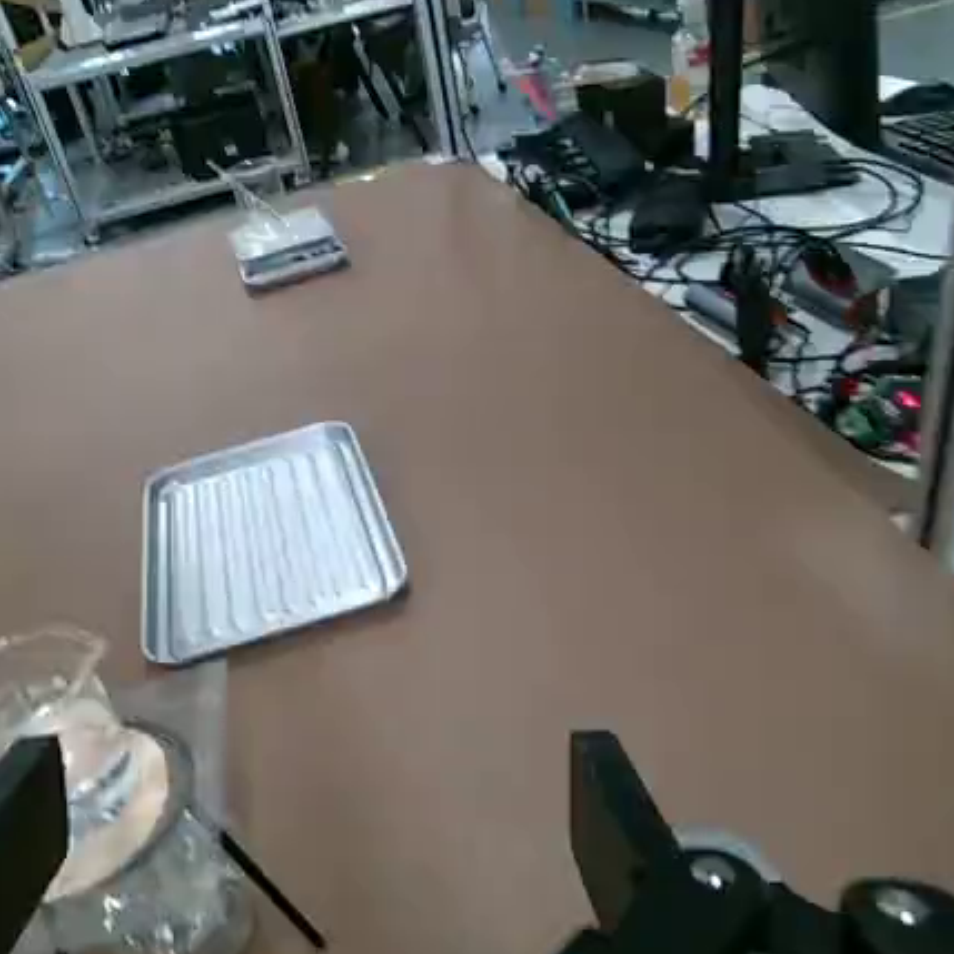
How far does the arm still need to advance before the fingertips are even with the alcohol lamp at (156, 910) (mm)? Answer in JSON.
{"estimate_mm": 222}

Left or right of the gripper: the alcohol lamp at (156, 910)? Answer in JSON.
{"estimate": "left"}

